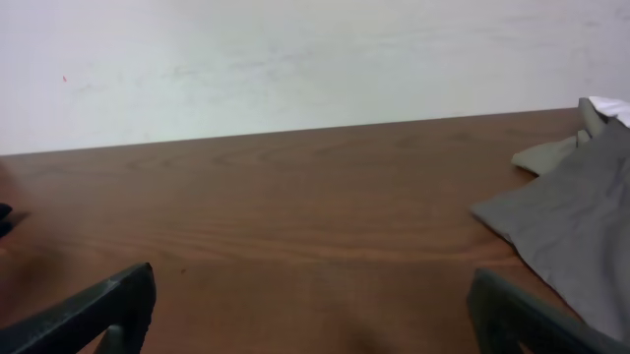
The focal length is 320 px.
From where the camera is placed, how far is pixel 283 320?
0.28 metres

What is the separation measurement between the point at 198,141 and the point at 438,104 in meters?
0.48

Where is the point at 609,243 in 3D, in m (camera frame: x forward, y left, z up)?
(0.278, -0.262, -0.060)

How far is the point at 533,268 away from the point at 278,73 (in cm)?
48.2

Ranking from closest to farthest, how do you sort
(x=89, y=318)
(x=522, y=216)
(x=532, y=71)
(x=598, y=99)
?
(x=89, y=318) < (x=522, y=216) < (x=598, y=99) < (x=532, y=71)

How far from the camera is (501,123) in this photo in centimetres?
51.2

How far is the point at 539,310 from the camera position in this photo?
6.9 cm

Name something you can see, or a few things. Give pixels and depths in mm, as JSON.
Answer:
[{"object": "white wall", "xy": [295, 59], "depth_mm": 565}]

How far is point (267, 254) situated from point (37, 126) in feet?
2.49

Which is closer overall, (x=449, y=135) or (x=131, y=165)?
(x=449, y=135)

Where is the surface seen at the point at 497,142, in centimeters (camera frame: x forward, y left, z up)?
(46.4, -27.1, 4.9)

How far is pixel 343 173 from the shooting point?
1.526 feet

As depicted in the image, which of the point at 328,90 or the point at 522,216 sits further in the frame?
the point at 328,90

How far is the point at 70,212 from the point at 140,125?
0.842ft

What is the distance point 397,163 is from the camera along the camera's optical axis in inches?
18.24

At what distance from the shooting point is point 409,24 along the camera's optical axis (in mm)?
506

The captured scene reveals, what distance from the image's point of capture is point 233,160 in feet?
1.86

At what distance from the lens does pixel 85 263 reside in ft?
1.29
